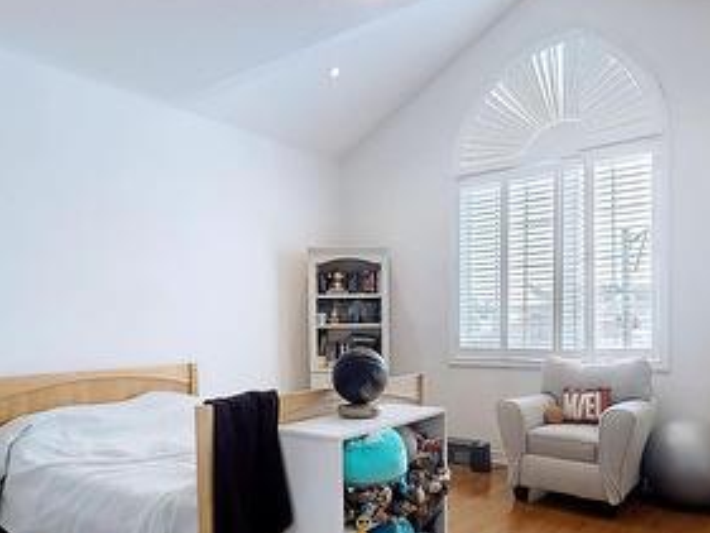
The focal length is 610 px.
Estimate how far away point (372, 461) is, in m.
2.172
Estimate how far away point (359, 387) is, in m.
2.371
